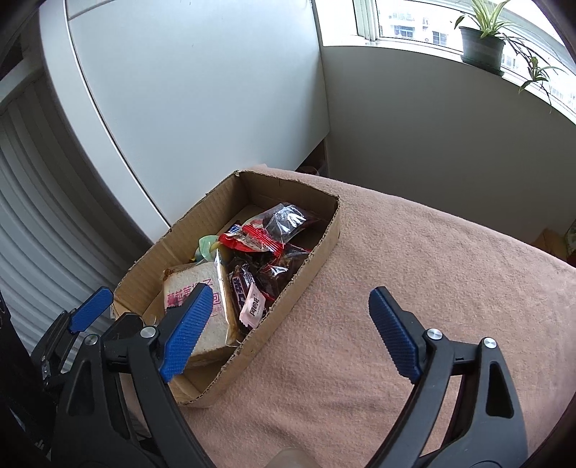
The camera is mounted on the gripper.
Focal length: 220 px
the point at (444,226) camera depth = 236 millimeters.
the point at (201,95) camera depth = 245 millimeters.
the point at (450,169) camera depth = 555 millimeters.
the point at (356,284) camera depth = 221 millimeters.
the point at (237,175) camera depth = 273 millimeters.
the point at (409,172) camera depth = 661 millimeters.
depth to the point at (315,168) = 728 millimeters.
